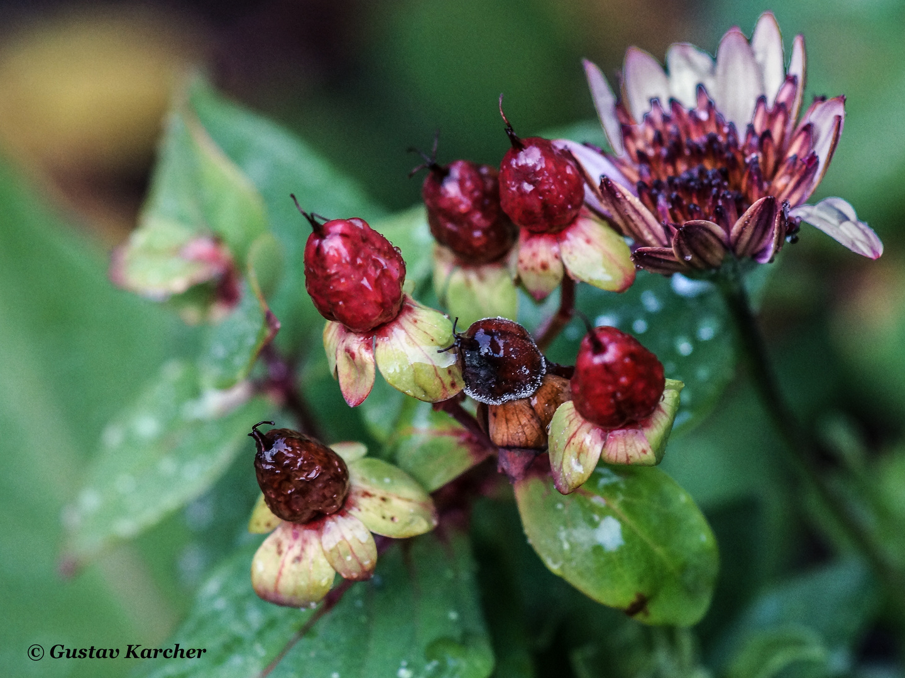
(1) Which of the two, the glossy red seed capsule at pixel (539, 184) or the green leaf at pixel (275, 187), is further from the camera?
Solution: the green leaf
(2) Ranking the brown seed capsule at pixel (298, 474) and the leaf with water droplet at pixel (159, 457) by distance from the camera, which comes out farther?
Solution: the leaf with water droplet
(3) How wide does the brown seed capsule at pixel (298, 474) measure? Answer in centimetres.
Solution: 0.8 cm
